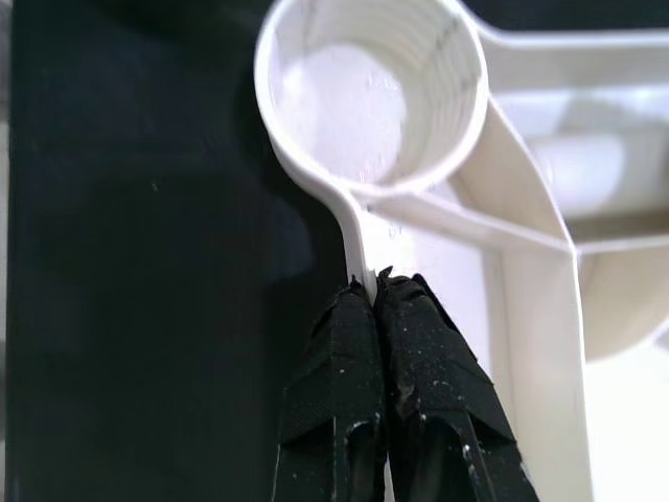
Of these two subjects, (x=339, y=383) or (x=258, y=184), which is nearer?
(x=339, y=383)

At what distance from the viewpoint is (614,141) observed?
0.156 metres

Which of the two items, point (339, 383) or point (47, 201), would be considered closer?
point (339, 383)

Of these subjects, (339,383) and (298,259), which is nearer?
(339,383)

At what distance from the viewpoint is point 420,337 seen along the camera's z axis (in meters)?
0.070

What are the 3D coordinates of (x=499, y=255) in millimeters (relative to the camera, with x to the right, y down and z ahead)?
(55, 3, 141)

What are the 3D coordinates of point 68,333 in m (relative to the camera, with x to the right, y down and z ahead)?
(-0.081, 0.026, 0.128)

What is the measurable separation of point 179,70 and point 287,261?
0.067 m

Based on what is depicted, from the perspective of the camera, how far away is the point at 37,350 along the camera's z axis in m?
0.127

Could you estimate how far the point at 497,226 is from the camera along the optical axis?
0.133 m

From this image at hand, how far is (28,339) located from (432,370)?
124 mm

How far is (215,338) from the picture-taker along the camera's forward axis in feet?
0.442

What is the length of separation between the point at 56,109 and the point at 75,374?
3.14 inches

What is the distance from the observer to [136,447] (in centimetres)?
13.2

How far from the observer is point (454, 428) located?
0.184 ft

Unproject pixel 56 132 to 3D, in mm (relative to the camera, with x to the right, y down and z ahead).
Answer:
(-82, -34, 124)

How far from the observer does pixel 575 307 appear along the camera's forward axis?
0.135 meters

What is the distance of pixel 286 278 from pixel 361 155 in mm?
46

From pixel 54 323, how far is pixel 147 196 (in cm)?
4.7

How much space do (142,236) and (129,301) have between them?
0.067 ft

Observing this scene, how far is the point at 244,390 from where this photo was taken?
0.137m
